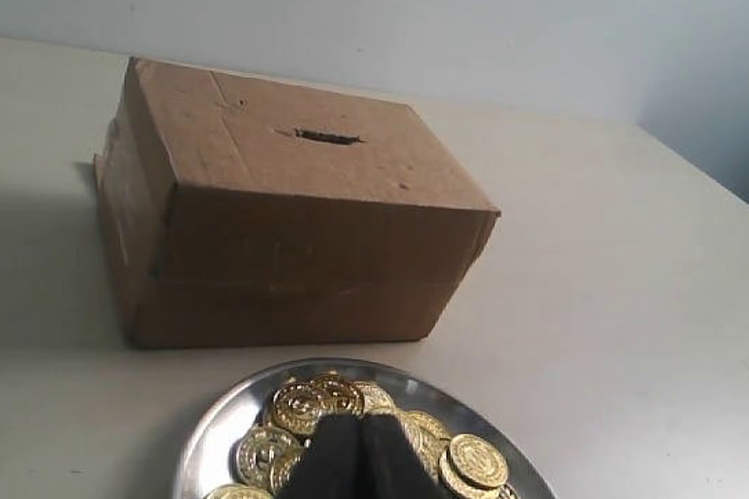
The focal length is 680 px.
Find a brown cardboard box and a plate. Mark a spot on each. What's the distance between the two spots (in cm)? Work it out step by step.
Brown cardboard box: pixel (275, 214), depth ~ 33.2 cm
Plate: pixel (202, 470), depth ~ 30.4 cm
Difference across the image ~ 12.0 cm
Depth difference = 33.2 - 30.4 = 2.8 cm
Distance = sqrt(difference across the image**2 + depth difference**2) = sqrt(12.0**2 + 2.8**2) = 12.3 cm
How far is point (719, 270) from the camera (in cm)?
73.9
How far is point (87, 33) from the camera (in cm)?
62.5
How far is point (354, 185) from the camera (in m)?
0.360
